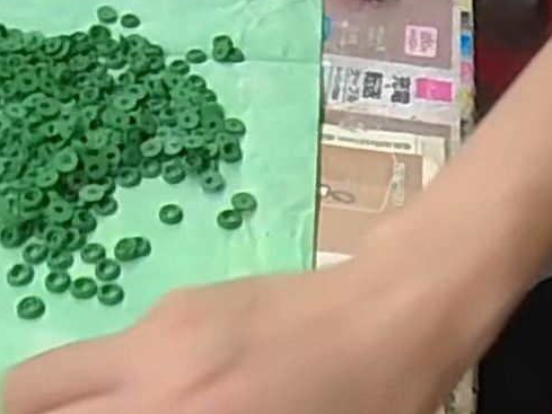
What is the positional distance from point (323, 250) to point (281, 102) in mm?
84

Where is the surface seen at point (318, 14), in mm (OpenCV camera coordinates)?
(22, -98, 415)

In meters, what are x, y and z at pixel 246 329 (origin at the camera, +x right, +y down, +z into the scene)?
(-0.007, 0.030, 0.203)

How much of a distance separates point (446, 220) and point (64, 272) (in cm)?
15.0

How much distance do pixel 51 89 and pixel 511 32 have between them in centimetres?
155.5

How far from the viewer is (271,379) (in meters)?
0.192

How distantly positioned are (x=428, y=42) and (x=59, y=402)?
0.915ft

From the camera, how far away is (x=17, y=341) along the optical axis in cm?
29.5

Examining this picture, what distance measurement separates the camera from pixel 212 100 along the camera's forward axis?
37.1cm

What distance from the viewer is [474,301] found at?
22.0 centimetres

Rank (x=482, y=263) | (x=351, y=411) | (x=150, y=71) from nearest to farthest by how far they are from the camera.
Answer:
(x=351, y=411), (x=482, y=263), (x=150, y=71)

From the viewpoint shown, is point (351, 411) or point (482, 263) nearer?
point (351, 411)

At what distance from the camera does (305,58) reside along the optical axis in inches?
15.56

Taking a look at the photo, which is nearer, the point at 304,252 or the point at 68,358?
the point at 68,358

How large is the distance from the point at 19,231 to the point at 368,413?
0.572ft

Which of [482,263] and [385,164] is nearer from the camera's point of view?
[482,263]

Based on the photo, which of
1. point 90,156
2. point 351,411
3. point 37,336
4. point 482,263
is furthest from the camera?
point 90,156

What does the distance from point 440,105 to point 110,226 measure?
16.3 cm

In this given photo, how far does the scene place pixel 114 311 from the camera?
305 millimetres

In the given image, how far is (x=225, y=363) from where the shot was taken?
0.192m

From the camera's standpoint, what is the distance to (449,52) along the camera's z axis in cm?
40.7

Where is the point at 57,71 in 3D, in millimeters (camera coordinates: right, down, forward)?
(-98, -60, 369)

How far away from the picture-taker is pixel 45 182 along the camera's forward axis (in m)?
0.329
